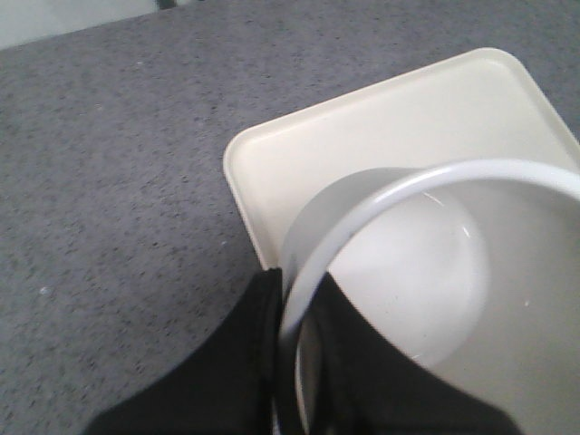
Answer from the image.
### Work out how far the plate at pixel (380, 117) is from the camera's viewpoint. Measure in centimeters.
about 42.2 centimeters

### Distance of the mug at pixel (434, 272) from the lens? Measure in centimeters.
about 18.8 centimeters

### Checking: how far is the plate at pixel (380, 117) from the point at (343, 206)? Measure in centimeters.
about 32.7 centimeters

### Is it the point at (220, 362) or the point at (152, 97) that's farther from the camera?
the point at (152, 97)

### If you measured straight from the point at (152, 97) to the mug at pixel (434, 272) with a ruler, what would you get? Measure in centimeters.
about 32.5 centimeters

